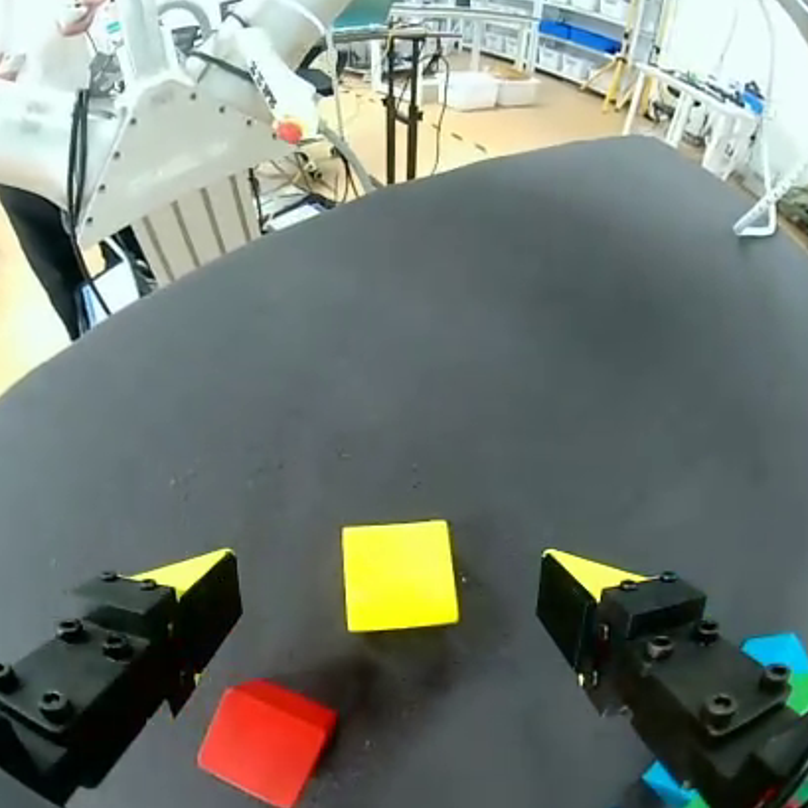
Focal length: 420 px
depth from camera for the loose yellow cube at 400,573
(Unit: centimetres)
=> 10.4 centimetres.
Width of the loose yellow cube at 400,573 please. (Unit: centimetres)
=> 2.9 centimetres.
